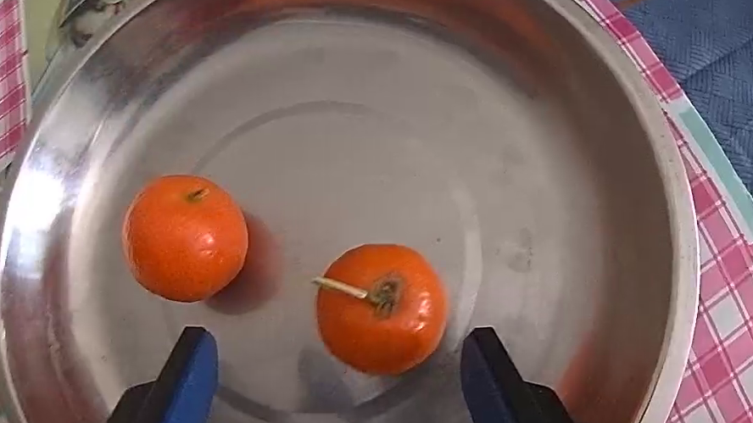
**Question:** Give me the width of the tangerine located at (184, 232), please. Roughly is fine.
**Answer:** I'd say 4 cm.

